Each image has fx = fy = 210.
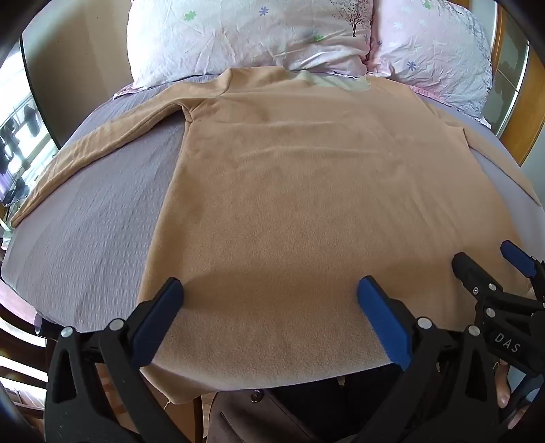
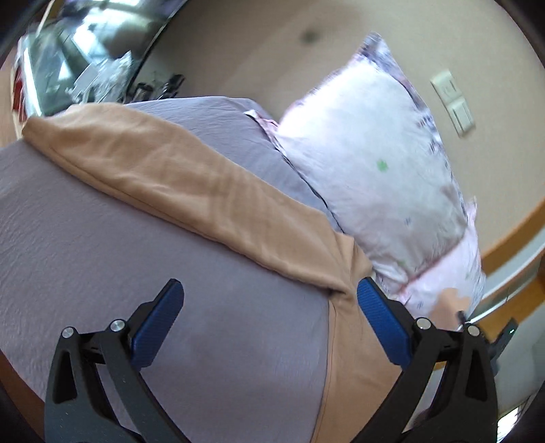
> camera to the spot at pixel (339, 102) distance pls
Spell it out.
Thirty-five centimetres.
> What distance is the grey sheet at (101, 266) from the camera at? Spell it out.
Nine centimetres.
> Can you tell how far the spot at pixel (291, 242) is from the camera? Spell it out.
Twenty-three centimetres.
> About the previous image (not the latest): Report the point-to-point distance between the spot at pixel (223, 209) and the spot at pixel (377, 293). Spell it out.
Eleven centimetres.
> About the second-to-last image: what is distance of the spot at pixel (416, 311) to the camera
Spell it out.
Ten centimetres.
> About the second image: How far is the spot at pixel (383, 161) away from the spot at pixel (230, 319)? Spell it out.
Thirty-five centimetres.
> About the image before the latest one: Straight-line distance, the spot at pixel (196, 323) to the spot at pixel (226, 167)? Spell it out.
Twelve centimetres.
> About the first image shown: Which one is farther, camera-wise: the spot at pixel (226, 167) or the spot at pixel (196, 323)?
The spot at pixel (226, 167).
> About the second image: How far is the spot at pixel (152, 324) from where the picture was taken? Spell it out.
Seven centimetres.
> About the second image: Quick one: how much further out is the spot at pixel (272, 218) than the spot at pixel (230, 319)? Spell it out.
Nine centimetres.
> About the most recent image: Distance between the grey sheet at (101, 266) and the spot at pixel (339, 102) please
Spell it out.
Forty-five centimetres.
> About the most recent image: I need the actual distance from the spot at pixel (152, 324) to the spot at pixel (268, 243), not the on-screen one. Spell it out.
Fifteen centimetres.
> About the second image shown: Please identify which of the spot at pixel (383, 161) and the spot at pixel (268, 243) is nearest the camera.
The spot at pixel (268, 243).
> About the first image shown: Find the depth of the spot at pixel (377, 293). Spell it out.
Nine centimetres.
